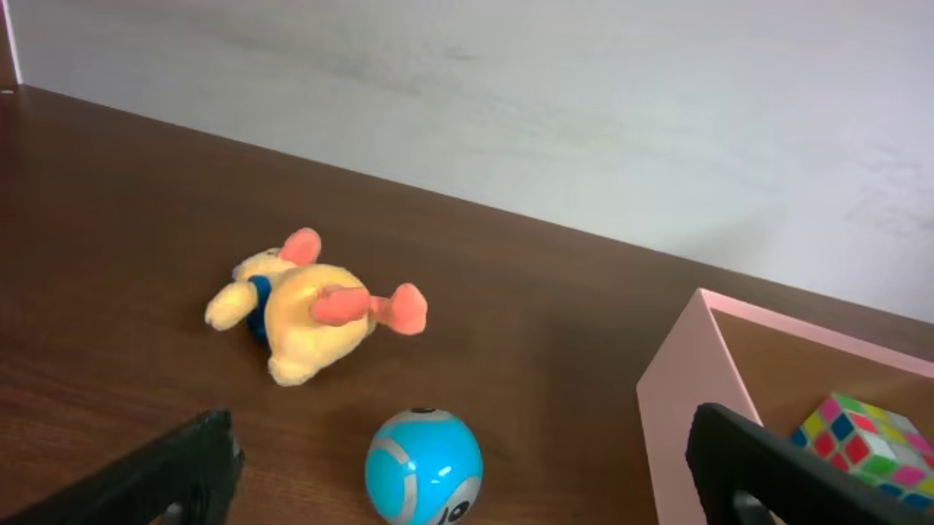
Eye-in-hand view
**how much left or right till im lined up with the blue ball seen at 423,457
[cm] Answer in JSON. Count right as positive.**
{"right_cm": -2.0}

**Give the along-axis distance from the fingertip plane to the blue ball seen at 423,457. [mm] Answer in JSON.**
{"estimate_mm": 84}

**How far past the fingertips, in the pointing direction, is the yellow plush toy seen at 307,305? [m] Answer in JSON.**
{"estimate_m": 0.167}

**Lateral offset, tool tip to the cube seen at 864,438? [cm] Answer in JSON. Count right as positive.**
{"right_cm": 26.1}

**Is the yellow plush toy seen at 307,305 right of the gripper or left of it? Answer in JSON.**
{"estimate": "left"}

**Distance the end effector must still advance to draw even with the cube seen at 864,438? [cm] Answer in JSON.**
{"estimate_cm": 15.7}

